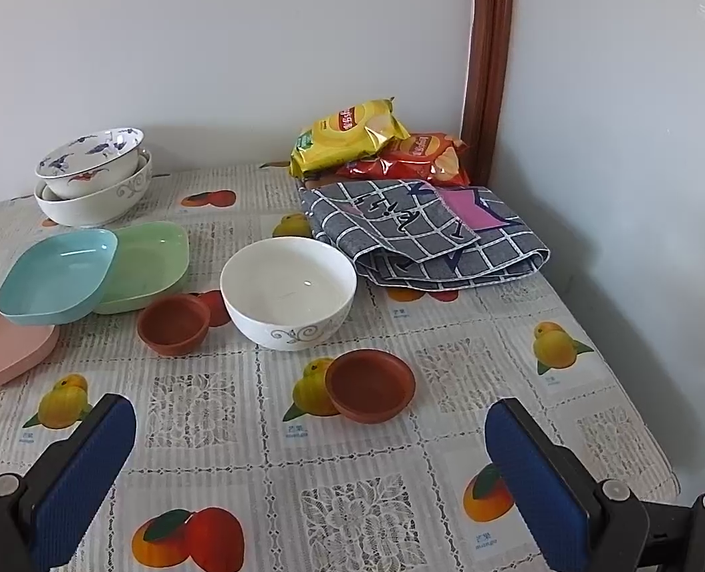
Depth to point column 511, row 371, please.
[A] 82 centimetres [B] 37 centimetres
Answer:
[B]
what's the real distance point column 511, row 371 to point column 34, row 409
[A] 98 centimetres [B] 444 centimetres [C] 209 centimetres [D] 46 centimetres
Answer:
[D]
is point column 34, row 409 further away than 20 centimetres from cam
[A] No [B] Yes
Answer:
[B]
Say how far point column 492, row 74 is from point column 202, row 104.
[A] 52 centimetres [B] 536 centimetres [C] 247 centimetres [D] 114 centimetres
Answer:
[A]
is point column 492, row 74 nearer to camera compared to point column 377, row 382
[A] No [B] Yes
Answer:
[A]
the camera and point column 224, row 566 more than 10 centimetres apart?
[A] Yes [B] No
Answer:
[A]
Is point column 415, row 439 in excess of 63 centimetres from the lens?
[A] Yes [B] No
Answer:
[B]
